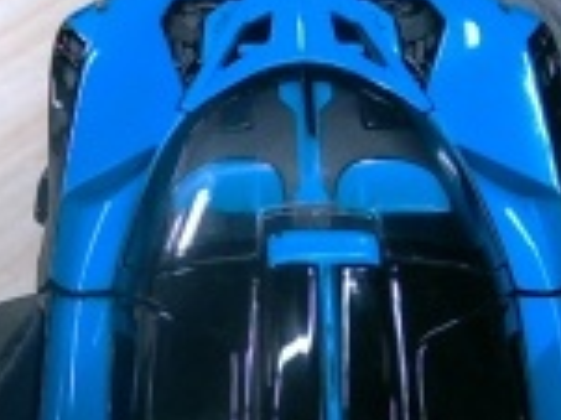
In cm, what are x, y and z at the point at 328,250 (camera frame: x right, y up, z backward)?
(0.5, -0.4, -8.4)

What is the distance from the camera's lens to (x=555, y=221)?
0.09m

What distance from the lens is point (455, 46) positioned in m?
0.10

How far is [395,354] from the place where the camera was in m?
0.08

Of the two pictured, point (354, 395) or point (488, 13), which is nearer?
point (354, 395)

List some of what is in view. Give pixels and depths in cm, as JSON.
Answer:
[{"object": "blue toy car", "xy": [306, 224], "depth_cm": 8.6}]

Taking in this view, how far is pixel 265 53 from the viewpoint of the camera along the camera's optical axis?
9.7cm

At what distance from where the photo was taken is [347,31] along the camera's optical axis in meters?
0.10

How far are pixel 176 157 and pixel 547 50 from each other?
46mm

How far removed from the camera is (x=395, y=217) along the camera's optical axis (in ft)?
0.29

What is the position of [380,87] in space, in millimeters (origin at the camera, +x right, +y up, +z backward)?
(11, 14, -95)

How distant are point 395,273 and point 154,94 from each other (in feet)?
0.11

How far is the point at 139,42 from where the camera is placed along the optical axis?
0.10 meters

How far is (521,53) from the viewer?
0.325 feet

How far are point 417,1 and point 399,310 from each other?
4.3 centimetres

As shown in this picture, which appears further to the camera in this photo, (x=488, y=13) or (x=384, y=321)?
(x=488, y=13)

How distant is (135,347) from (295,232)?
2.1cm
